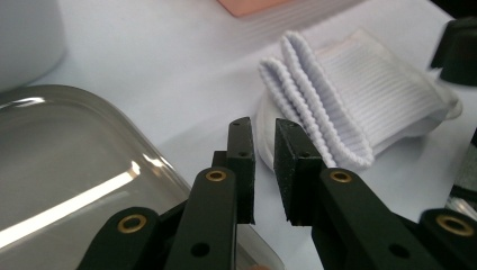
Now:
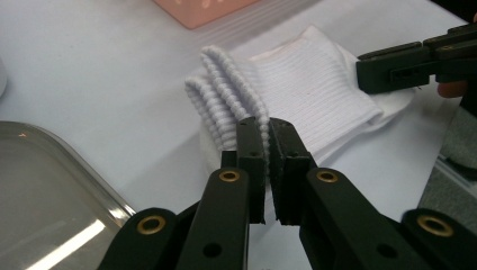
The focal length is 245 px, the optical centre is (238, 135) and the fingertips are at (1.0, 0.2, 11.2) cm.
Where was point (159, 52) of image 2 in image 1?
[207, 34]
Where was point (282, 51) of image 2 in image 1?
[331, 50]
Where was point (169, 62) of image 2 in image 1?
[217, 46]
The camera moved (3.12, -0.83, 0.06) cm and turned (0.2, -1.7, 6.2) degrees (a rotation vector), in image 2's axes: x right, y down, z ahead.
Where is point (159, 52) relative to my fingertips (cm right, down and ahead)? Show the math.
Same point in image 1: (207, 34)
Lens distortion: small
Without the rotation = (207, 34) rotated by (-0.2, 1.7, -6.2) degrees = (204, 39)
Parallax in x = 204 - 159 = 45 px
Pixels from centre = 204 - 238 = -34 px
Depth = (focal length * move right - pixels from centre * move ahead) / parallax = (245 * 3.12 - (-34) * 0.06) / 45 = (764.4 - (-2.04)) / 45 = 766.44 / 45 = 17.0 cm
Right of the camera = (x - centre x) * depth / focal length = (159 - 238) * 17.0 / 245 = -5.5 cm
Down from the camera = (y - centre y) * depth / focal length = (52 - 135) * 17.0 / 245 = -5.8 cm
From the fingertips = (right, down, depth) - fingertips = (-5.5, -5.8, 17.0) - (1.0, 0.2, 11.2) = (-6.5, -6.0, 5.8) cm
Between the fingers? no
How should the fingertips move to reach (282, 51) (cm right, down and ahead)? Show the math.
Same point in image 1: (331, 50)
Lens distortion: small
Without the rotation = (331, 50) rotated by (-0.2, 1.7, -6.2) degrees = (329, 40)
Parallax in x = 329 - 282 = 47 px
Pixels from centre = 329 - 238 = 91 px
Depth = (focal length * move right - pixels from centre * move ahead) / parallax = (245 * 3.12 - 91 * 0.06) / 47 = (764.4 - 5.46) / 47 = 758.94 / 47 = 16.1 cm
Right of the camera = (x - centre x) * depth / focal length = (282 - 238) * 16.1 / 245 = 2.9 cm
Down from the camera = (y - centre y) * depth / focal length = (51 - 135) * 16.1 / 245 = -5.5 cm
From the fingertips = (right, down, depth) - fingertips = (2.9, -5.5, 16.1) - (1.0, 0.2, 11.2) = (1.9, -5.7, 4.9) cm
Between the fingers? no
